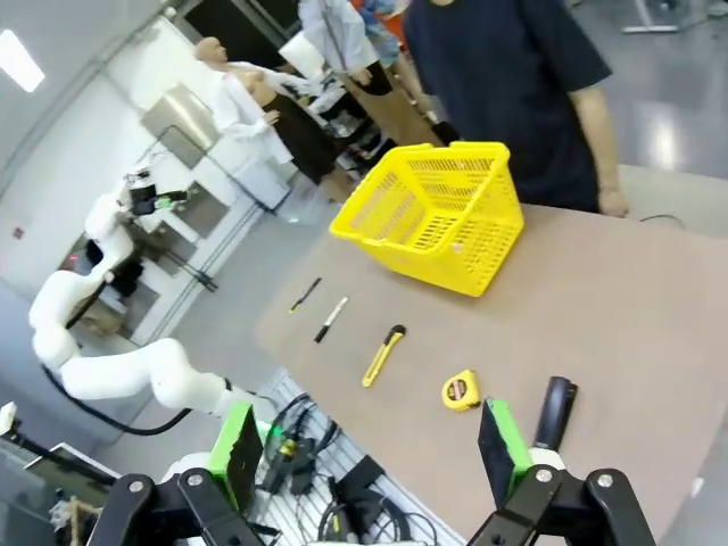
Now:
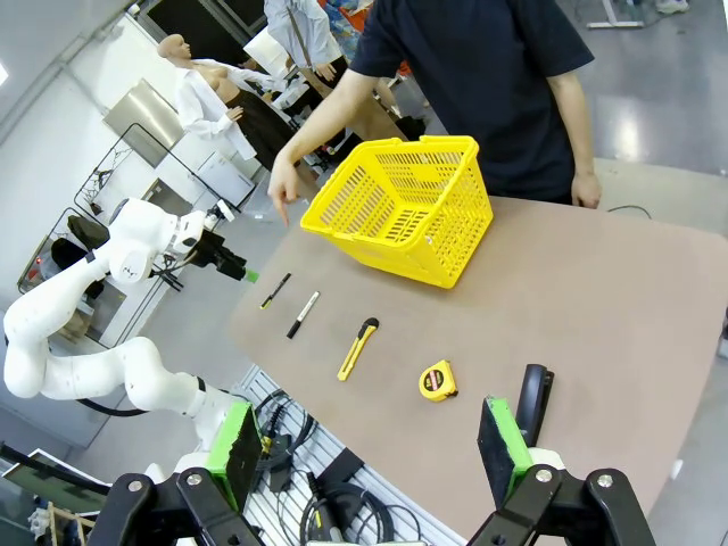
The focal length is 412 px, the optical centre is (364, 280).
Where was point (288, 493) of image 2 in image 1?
[308, 496]
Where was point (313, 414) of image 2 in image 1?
[336, 419]
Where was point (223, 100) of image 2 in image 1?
[259, 104]
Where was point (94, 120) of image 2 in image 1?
[131, 121]
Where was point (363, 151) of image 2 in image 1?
[395, 157]
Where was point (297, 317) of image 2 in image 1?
[325, 322]
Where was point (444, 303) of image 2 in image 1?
[471, 311]
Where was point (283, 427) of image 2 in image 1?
[307, 430]
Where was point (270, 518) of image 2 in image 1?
[289, 520]
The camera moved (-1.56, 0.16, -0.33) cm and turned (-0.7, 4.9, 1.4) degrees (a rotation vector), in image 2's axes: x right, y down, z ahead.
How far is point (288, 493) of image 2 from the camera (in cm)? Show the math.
Match in image 1: (308, 496)
Lens distortion: too large to triangulate
Depth by eye: about 90.6 cm
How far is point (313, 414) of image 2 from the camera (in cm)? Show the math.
Match in image 1: (336, 419)
Lens distortion: small
Without the rotation = (336, 419) rotated by (0.7, -4.9, -1.4) degrees = (304, 416)
Disparity in x = 304 - 313 = -9 px, too small to triangulate
Depth by eye: about 81.4 cm
